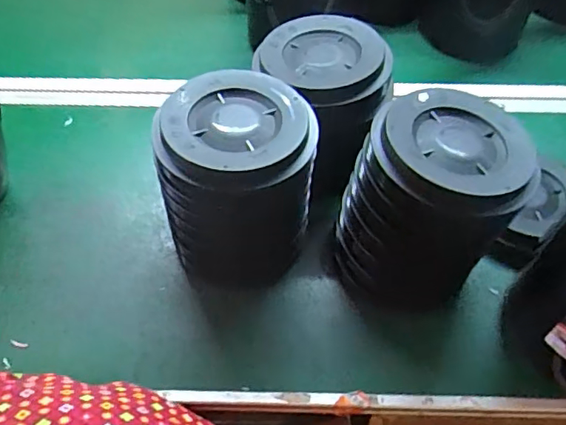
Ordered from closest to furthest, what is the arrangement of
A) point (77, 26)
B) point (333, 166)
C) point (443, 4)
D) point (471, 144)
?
1. point (471, 144)
2. point (333, 166)
3. point (443, 4)
4. point (77, 26)

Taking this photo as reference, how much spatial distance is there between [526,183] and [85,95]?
49.2cm

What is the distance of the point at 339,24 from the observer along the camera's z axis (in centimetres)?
49.1

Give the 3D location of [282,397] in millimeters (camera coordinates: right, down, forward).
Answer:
(-1, 143, 409)

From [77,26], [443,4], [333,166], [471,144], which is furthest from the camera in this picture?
[77,26]

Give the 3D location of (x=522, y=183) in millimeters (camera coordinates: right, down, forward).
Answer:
(162, -19, 359)

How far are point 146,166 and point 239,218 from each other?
0.178 metres

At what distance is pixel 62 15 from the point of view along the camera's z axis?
1.012m

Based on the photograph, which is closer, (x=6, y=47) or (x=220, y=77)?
(x=220, y=77)

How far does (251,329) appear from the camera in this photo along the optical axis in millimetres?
446

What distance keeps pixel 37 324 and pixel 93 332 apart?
50 millimetres

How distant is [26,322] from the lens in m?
0.446

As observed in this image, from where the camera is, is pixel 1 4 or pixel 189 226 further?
pixel 1 4

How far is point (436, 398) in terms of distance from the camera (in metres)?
0.410

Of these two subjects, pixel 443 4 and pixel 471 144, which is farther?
pixel 443 4

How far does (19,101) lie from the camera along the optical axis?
2.041 feet

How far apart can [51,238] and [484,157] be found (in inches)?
15.24

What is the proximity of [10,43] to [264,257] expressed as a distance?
0.847 metres

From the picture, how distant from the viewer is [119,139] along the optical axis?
0.570 metres

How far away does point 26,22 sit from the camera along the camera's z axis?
102.0 centimetres

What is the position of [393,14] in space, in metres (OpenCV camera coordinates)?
(0.137, -0.245, 0.657)

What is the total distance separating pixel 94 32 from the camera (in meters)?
0.984

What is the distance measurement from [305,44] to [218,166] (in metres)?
0.187
